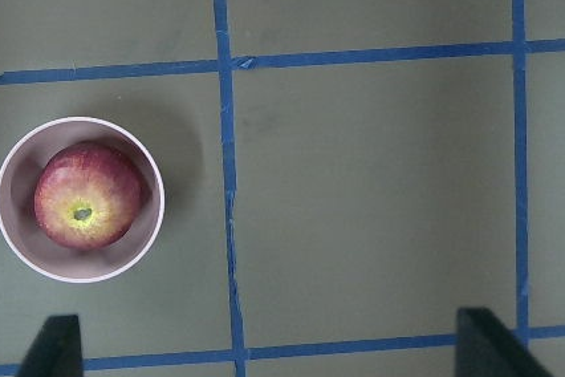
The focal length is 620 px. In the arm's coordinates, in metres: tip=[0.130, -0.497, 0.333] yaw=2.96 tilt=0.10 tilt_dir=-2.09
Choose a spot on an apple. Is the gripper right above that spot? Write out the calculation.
Apple: pixel (88, 195)
Where the gripper would land: (224, 171)
Offset right in the picture ≈ -0.096 m
Offset up in the picture ≈ -0.007 m
Picture right, in the arm's axes = (cos(yaw), sin(yaw)) = (cos(2.96), sin(2.96)) = (-0.984, 0.181)
Picture up, in the arm's axes = (-sin(yaw), cos(yaw)) = (-0.181, -0.984)
Move = offset right × picture right + offset up × picture up = -0.096 × (-0.984, 0.181) + (-0.007) × (-0.181, -0.984) = (0.096, -0.010) m
New position = tip + move = (0.130, -0.497) + (0.096, -0.010) = (0.226, -0.507) m
Length of the move = √(0.096² + (-0.010)²) = 0.097 m
Lined up (within 0.02 m)? 0.097 ≥ 0.02, so no
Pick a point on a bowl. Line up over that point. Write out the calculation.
Bowl: pixel (59, 262)
Where the gripper would land: (224, 171)
Offset right in the picture ≈ -0.125 m
Offset up in the picture ≈ -0.060 m
Picture right, in the arm's axes = (cos(yaw), sin(yaw)) = (cos(2.96), sin(2.96)) = (-0.984, 0.181)
Picture up, in the arm's axes = (-sin(yaw), cos(yaw)) = (-0.181, -0.984)
Move = offset right × picture right + offset up × picture up = -0.125 × (-0.984, 0.181) + (-0.060) × (-0.181, -0.984) = (0.134, 0.036) m
New position = tip + move = (0.130, -0.497) + (0.134, 0.036) = (0.264, -0.461) m
Length of the move = √(0.134² + 0.036²) = 0.139 m
Lined up already (within 0.02 m)? 0.139 ≥ 0.02, so no
